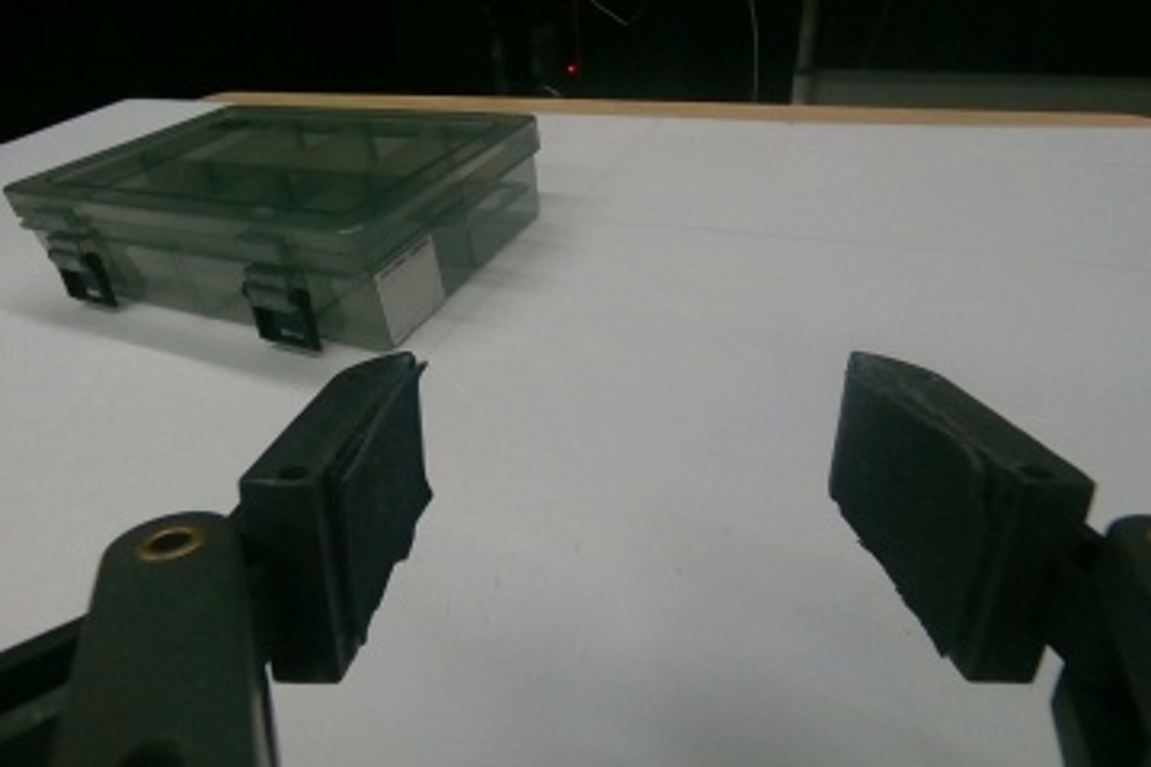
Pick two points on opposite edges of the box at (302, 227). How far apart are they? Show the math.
Real size: about 21.0 cm
Edge pixels: (22, 219), (511, 234)
Apparent size = sqrt((511 - 22)^2 + (234 - 219)^2) = 489 px
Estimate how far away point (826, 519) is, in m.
0.176
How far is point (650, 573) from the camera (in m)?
0.168
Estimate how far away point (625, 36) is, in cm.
148.4
